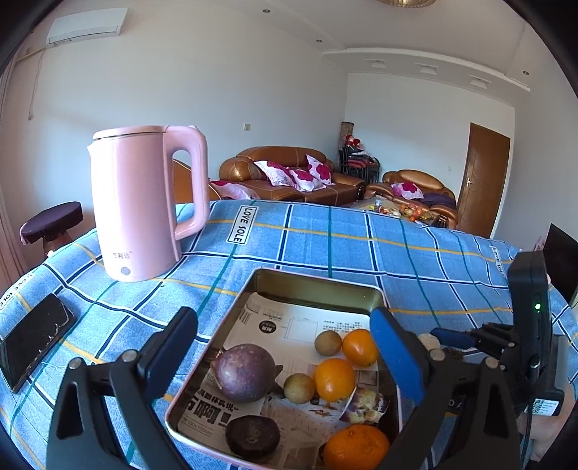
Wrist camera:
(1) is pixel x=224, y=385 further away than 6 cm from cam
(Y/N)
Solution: Y
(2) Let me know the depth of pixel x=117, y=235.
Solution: ~24.2 cm
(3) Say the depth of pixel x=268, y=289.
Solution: ~27.1 cm
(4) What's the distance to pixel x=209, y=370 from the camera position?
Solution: ~15.8 cm
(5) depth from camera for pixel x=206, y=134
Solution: ~211.8 cm
